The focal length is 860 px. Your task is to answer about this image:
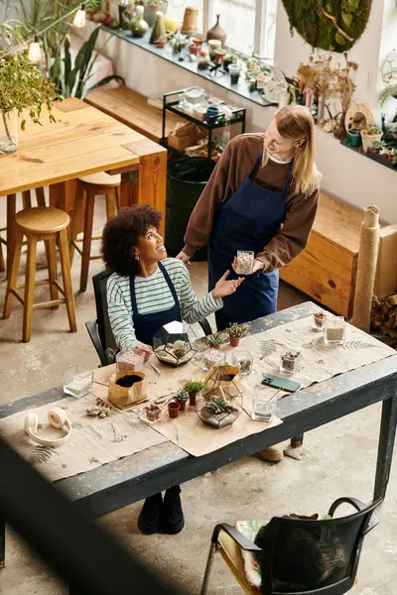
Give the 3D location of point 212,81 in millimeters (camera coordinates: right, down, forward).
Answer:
(107, -1609, 6434)

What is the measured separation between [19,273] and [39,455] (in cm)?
304

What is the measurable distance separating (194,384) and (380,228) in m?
2.52

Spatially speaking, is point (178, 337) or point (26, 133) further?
point (26, 133)

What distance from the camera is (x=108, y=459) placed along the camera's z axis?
112 inches

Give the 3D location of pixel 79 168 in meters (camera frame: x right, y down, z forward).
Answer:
(-0.67, -0.73, 4.84)

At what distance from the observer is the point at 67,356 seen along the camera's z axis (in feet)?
16.3

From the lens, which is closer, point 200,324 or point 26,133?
point 200,324

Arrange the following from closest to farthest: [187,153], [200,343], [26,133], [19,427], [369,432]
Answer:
[19,427]
[200,343]
[369,432]
[26,133]
[187,153]

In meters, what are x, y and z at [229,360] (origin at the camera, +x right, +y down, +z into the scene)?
(0.12, 0.24, 3.32)

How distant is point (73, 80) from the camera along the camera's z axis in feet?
22.5

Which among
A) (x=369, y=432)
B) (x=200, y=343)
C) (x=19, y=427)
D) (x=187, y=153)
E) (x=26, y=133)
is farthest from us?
(x=187, y=153)

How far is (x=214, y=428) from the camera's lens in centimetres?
304

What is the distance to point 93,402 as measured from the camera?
124 inches

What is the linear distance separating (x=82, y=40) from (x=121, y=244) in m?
5.04

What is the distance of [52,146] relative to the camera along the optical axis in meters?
5.11

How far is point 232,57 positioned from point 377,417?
3.27 metres

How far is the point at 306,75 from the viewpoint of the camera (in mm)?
5680

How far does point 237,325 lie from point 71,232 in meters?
2.37

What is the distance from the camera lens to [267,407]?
308 cm

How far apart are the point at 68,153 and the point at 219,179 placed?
4.75 feet

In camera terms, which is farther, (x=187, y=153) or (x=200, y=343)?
(x=187, y=153)

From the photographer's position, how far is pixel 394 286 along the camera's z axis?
541 cm
